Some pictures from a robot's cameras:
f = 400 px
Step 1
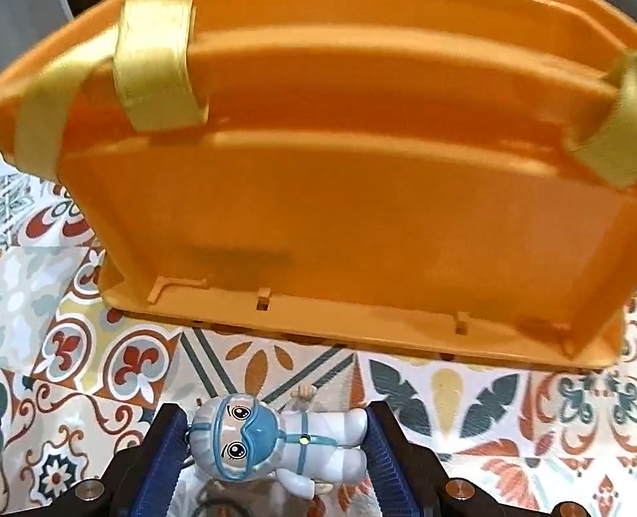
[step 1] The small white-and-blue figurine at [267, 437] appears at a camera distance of 9.7 cm.
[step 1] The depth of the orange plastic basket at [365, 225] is 14.0 cm.
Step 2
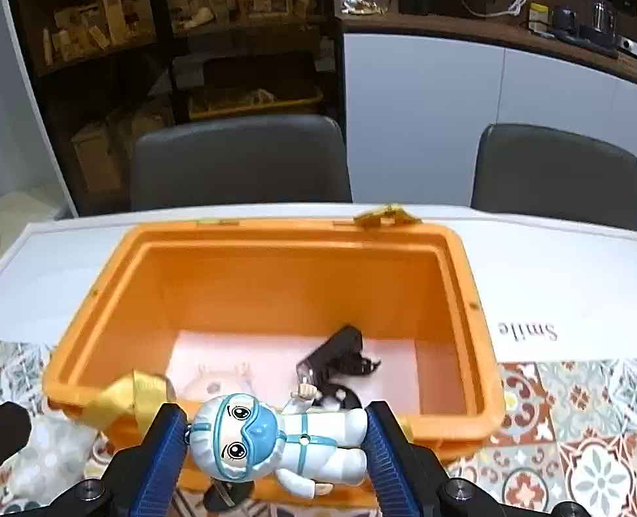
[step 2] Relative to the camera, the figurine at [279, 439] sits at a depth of 10.0 cm.
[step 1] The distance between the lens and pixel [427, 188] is 11.6 cm.
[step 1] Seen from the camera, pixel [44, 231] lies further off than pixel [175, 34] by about 18.1 cm.
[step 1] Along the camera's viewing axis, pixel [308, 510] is 14.6 cm out.
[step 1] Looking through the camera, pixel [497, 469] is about 15.2 cm away.
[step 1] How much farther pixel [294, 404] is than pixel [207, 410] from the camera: 7.5 cm.
